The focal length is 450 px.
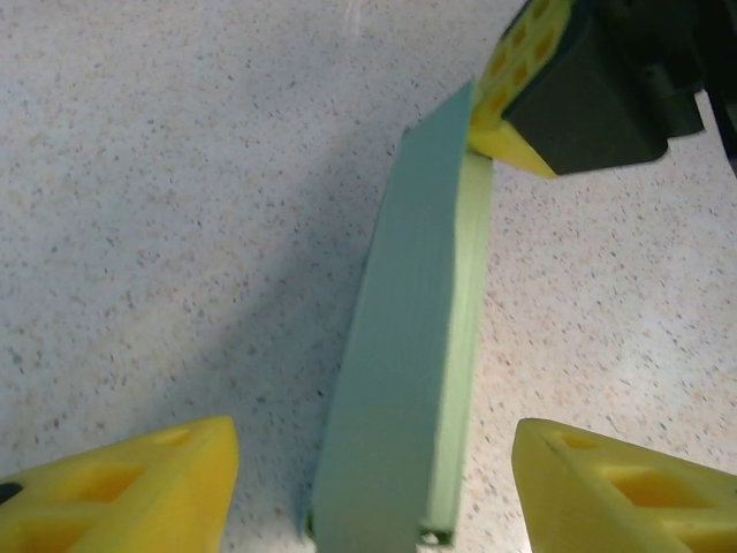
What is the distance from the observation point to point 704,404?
0.27 meters

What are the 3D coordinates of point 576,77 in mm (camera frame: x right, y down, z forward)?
(62, -59, 132)

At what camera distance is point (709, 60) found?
0.12 meters

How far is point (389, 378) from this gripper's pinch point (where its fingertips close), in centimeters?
4.4

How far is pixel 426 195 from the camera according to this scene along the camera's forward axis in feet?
0.53

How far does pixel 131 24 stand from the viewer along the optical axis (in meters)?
0.35

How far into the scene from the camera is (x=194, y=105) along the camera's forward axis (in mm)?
317

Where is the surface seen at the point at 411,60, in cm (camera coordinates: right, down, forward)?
(3.8, -18.8, 39.0)

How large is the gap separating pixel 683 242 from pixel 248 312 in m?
0.32

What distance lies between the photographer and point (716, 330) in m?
0.30

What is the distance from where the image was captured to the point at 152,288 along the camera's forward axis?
0.24 metres

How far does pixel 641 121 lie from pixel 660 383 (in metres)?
0.19

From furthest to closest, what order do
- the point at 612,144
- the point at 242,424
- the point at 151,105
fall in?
1. the point at 151,105
2. the point at 242,424
3. the point at 612,144

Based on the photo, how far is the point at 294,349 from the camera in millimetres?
240

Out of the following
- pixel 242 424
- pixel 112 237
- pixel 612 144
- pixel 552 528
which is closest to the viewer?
pixel 552 528

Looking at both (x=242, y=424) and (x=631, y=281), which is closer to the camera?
(x=242, y=424)

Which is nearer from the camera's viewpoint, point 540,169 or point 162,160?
point 540,169

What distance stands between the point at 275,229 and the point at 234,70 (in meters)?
0.15

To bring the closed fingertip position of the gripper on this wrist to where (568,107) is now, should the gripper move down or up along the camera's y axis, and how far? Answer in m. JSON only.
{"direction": "up", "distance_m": 0.087}

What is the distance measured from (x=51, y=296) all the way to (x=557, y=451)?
0.25m

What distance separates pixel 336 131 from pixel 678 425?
11.37 inches

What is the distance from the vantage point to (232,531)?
0.19 meters

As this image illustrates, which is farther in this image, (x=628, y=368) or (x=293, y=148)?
(x=293, y=148)

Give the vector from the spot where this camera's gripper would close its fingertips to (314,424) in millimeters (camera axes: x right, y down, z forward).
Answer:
(-28, 40, 130)

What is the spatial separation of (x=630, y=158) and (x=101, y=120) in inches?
12.24

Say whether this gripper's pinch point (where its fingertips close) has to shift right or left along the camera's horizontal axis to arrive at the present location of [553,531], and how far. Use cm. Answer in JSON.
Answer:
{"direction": "right", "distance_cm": 3.0}

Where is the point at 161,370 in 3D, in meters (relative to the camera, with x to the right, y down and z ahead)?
(-0.103, 0.047, 0.223)
